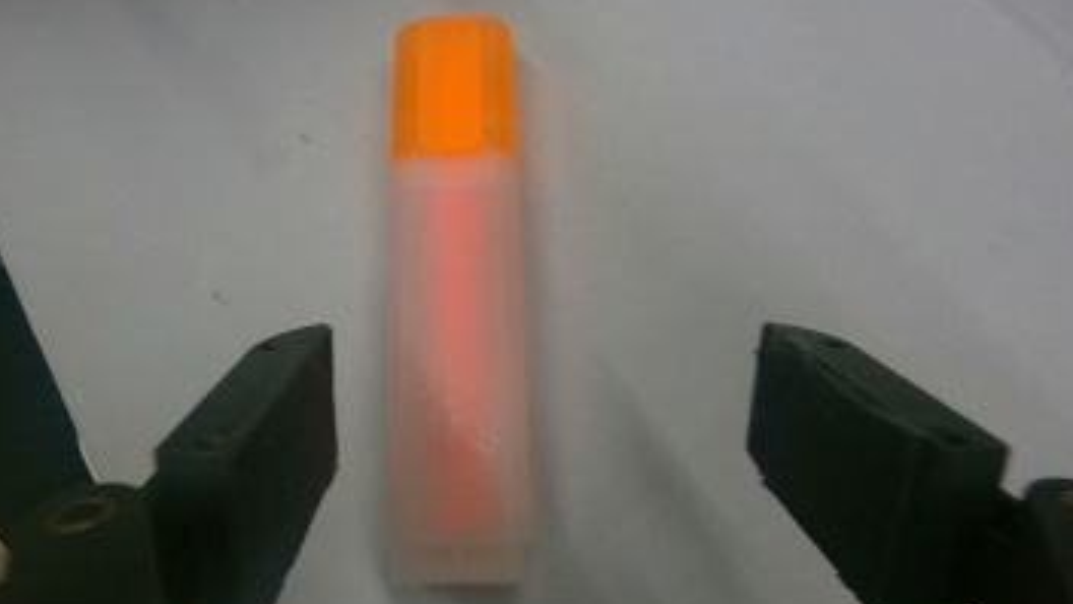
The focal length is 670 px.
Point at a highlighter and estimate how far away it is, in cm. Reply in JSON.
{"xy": [461, 312], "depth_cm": 12.5}
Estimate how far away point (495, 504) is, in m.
0.119
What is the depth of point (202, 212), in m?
0.149
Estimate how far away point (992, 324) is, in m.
0.129
